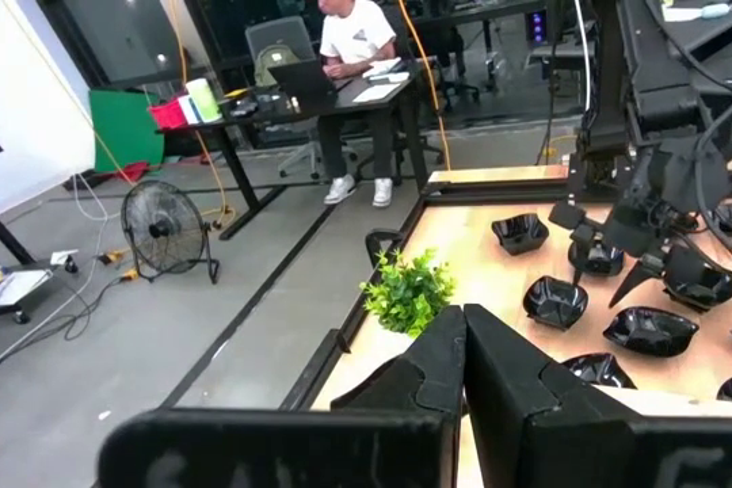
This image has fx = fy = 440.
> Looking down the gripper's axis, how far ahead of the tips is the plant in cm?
39.7 centimetres
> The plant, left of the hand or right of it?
left
